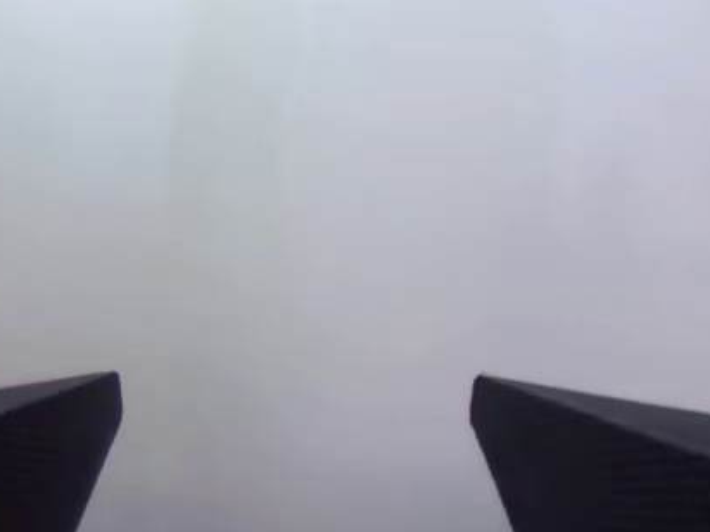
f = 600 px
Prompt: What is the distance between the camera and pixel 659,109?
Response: 67.3 centimeters.

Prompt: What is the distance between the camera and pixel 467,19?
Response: 65.4 centimeters.

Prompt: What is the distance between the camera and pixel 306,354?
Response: 65.9 centimeters.

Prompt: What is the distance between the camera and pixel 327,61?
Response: 64.7 centimeters.

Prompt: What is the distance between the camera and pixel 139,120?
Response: 63.7 centimeters.

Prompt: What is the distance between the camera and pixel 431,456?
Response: 67.5 centimeters.

